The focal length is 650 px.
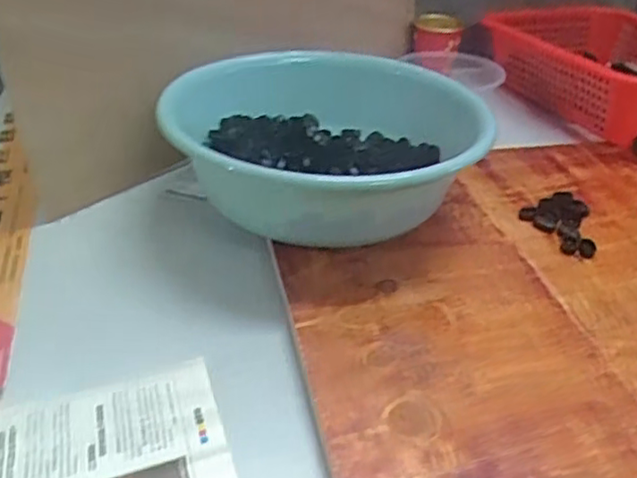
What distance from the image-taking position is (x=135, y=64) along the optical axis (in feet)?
2.17

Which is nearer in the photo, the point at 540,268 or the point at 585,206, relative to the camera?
the point at 540,268

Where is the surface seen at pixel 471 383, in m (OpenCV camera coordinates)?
(0.107, 0.101, 0.459)

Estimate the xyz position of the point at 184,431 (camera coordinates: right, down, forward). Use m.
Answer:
(-0.085, 0.122, 0.415)

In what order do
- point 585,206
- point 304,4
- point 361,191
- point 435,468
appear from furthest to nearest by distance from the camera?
point 304,4 → point 585,206 → point 361,191 → point 435,468

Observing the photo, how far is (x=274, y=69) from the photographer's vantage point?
0.71 meters

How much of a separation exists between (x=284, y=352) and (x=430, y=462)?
15.2 cm

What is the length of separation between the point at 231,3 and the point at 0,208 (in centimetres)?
30.2

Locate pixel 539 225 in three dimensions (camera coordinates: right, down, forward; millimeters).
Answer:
(212, -13, 628)

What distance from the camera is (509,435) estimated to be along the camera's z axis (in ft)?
1.39

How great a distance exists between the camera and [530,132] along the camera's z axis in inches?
33.88

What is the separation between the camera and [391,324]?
0.50m

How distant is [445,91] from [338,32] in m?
0.27

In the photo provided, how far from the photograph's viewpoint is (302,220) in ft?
1.74

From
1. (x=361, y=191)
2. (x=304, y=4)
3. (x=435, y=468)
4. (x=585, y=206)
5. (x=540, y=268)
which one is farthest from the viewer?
(x=304, y=4)

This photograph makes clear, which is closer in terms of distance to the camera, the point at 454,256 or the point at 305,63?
the point at 454,256

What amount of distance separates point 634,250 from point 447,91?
23.3 cm

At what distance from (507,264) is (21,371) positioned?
0.43m

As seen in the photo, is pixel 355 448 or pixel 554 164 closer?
pixel 355 448

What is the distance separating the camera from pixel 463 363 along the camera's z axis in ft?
1.55

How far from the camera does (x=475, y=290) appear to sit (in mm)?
547

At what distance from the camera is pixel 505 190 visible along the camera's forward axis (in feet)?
2.25

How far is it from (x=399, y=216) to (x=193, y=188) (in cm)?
24.1
